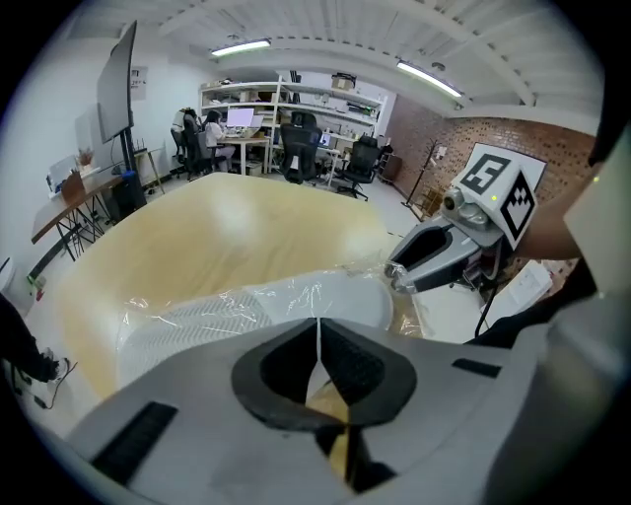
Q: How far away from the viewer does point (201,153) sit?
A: 5.1 feet.
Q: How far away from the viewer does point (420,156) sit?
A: 11.4 feet.
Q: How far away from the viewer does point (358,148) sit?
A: 8.1 feet.
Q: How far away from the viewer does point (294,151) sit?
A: 5.4 feet.
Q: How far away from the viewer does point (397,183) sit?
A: 15.6 feet.
